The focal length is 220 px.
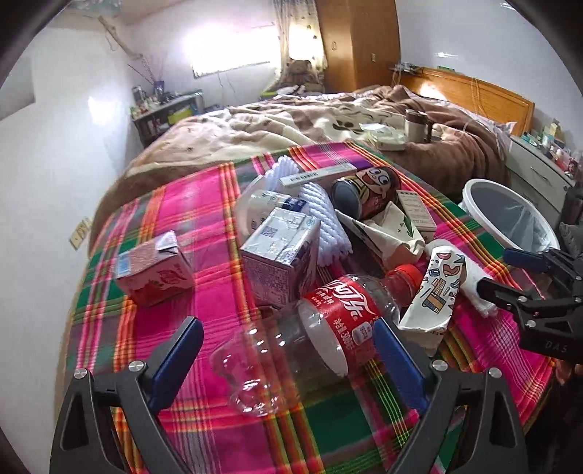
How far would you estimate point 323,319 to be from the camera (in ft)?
0.385

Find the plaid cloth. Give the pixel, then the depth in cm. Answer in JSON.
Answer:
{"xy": [204, 204], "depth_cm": 31.6}

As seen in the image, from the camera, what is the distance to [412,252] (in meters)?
0.171

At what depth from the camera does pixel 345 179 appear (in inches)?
8.99

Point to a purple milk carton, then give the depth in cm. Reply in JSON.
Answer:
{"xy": [278, 263], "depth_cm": 13.3}

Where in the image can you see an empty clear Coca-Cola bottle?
(313, 328)

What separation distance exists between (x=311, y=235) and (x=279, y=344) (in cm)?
7.4

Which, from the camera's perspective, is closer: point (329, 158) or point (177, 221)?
point (177, 221)

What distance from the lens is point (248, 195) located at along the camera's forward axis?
0.216 metres

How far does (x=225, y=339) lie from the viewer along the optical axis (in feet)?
0.558

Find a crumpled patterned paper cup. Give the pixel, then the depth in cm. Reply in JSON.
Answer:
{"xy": [435, 295], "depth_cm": 13.7}

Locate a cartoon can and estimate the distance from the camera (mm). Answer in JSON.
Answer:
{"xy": [364, 193], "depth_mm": 223}

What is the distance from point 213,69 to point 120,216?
244.7cm

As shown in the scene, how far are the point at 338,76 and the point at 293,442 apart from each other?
259.5 centimetres

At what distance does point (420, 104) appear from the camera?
951 millimetres

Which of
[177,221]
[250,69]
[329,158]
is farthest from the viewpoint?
[250,69]

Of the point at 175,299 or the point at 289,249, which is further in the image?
the point at 175,299

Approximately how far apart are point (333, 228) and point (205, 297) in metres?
0.138

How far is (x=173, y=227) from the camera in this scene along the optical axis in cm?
28.4

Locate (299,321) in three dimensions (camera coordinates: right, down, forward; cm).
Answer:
(0.6, 3.6, 12.1)

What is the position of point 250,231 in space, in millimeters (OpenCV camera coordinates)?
(-39, -24, 221)

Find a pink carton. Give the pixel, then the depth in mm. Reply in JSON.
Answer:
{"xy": [153, 274], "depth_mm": 175}

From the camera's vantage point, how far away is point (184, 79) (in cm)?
168.2
